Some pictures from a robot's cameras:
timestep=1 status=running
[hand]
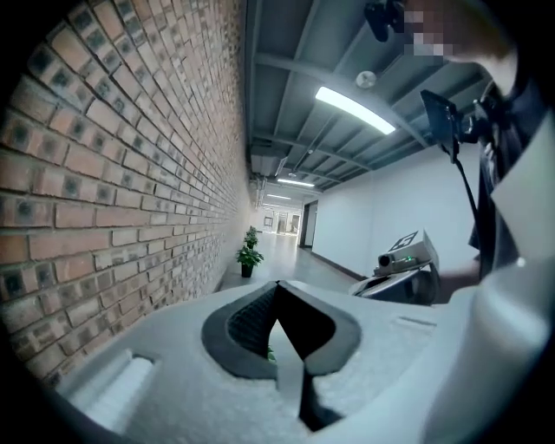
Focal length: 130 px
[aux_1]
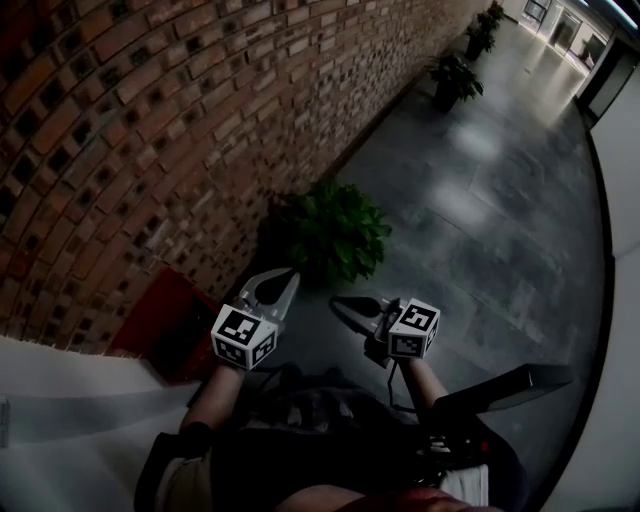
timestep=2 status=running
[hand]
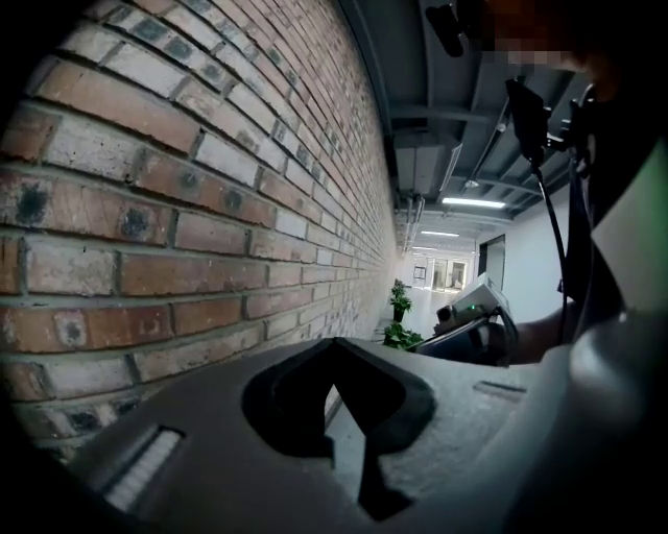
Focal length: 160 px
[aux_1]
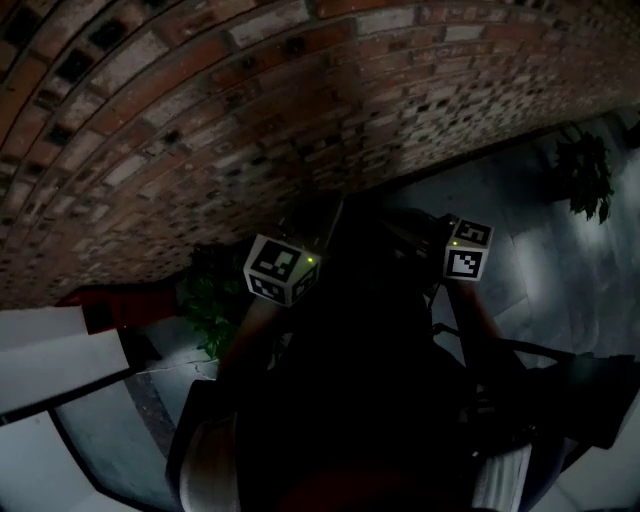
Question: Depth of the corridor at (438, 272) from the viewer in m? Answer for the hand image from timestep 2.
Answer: 4.54 m

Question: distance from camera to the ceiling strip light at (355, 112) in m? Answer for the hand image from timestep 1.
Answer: 1.18 m

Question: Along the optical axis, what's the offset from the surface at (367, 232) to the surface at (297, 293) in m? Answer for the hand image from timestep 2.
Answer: -0.69 m

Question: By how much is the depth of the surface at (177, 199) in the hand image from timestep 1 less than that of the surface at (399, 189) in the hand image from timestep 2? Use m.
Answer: 1.75 m

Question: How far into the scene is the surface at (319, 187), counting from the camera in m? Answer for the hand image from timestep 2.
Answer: 0.45 m

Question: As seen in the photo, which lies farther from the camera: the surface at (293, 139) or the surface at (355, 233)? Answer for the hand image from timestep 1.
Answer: the surface at (355, 233)

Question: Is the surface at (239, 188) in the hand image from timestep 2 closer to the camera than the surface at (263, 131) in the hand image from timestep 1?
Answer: yes

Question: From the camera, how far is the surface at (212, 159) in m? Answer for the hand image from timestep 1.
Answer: 0.98 m

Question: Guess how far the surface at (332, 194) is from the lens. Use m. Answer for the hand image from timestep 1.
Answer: 4.42 m

